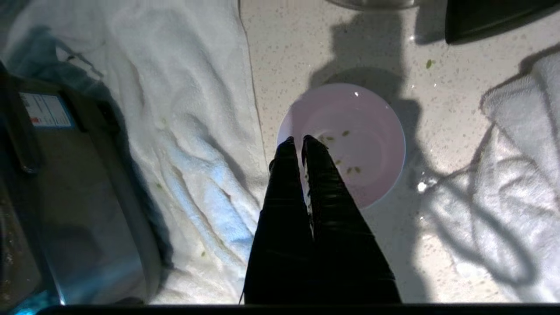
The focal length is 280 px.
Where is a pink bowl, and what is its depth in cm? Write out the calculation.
Pixel: (341, 114)
Edge pixels: (293, 103), (400, 172)
Size in pixels = sqrt((400 - 293)**2 + (172 - 103)**2) = 127 px
Actual size ~ 11.9 cm
Depth = focal length * actual size / size in pixels = 280 * 11.9 / 127 = 26.2 cm
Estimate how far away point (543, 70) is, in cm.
20.2
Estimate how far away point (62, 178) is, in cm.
29.7
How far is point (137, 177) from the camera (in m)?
0.389
